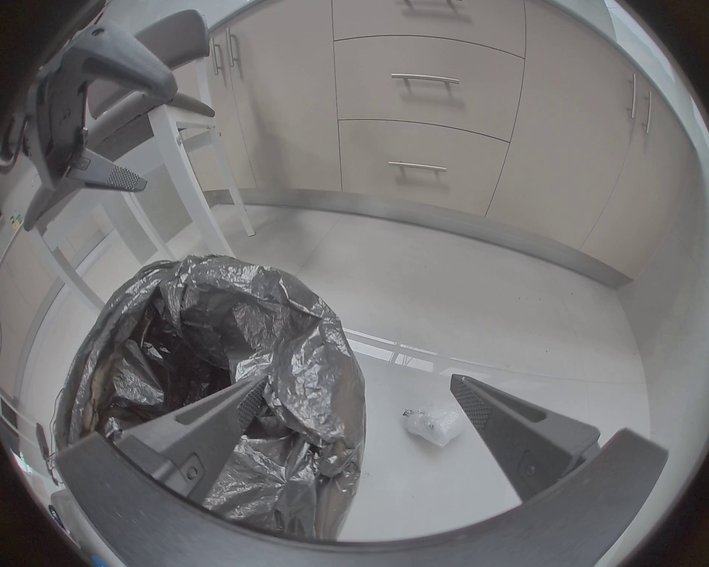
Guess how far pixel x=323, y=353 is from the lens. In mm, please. Approx. 90 mm
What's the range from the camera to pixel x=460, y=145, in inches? Approx. 14.8 in
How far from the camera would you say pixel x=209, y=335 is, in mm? Approx. 120 mm
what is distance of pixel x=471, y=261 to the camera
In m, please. Approx. 0.519 m
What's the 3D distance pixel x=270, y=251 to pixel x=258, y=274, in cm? Approx. 51.3 cm
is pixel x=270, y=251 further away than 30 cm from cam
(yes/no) Yes
